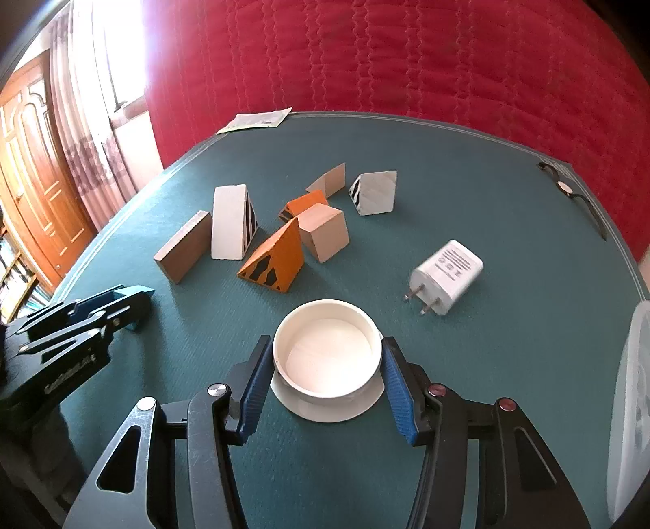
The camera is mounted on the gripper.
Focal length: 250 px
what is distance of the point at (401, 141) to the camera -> Roughly 316 millimeters from the viewpoint.
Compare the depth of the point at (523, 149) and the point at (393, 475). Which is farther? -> That would be the point at (523, 149).
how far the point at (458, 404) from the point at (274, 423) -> Around 88 millimeters.
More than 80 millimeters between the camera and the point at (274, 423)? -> Yep
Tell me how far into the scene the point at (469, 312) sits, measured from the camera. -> About 140 millimeters.
